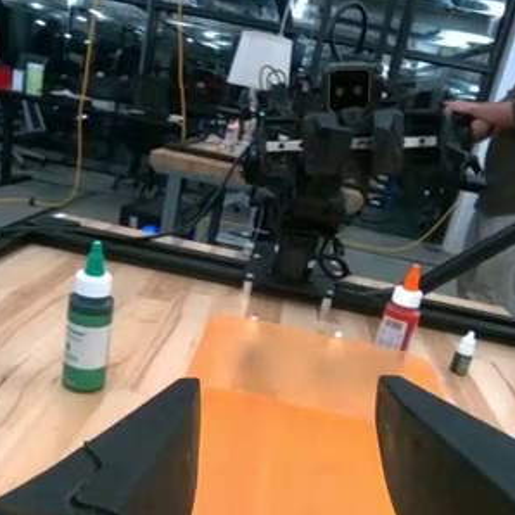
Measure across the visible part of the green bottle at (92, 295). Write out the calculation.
True span ≈ 12.1 cm
Opposite edges: (82, 392), (98, 242)
Span in pixels = sqrt((98 - 82)^2 + (392 - 242)^2) = 151 px
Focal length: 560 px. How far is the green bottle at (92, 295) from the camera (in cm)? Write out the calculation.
Distance from the camera = focal length * true span / span in pixels = 560 * 12.1 / 151 = 44.9 cm
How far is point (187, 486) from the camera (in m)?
0.092
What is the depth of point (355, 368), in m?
0.483
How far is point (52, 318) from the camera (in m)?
0.565
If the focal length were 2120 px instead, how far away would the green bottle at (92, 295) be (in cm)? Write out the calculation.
Distance from the camera = focal length * true span / span in pixels = 2120 * 12.1 / 151 = 169.9 cm
